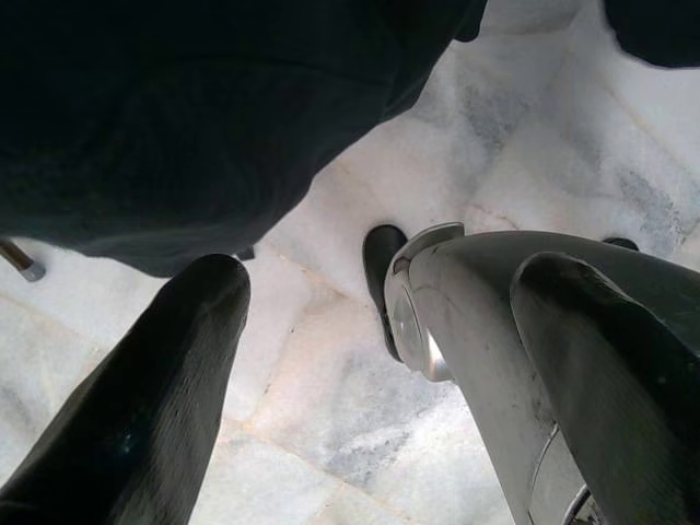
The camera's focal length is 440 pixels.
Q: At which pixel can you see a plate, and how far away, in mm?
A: not found
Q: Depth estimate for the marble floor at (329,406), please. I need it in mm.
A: 634 millimeters
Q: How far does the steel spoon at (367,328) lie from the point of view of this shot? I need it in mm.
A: not in frame
